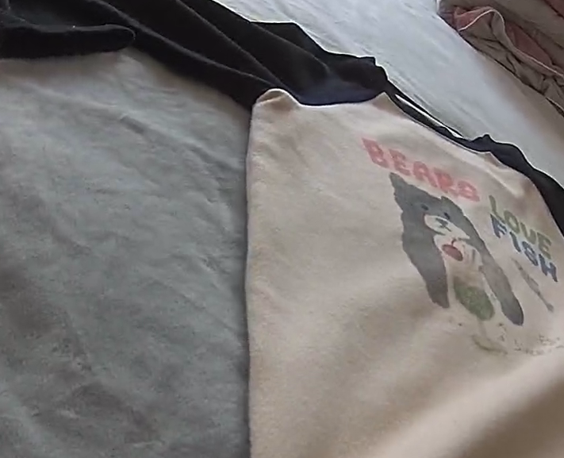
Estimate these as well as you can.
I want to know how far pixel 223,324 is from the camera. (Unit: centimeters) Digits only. 21.6
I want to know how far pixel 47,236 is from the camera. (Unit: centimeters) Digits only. 20.0
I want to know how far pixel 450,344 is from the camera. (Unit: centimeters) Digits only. 28.4
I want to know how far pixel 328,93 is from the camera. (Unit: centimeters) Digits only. 43.4
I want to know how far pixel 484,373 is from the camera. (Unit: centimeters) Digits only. 27.9
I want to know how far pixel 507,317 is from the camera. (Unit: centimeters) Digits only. 33.6
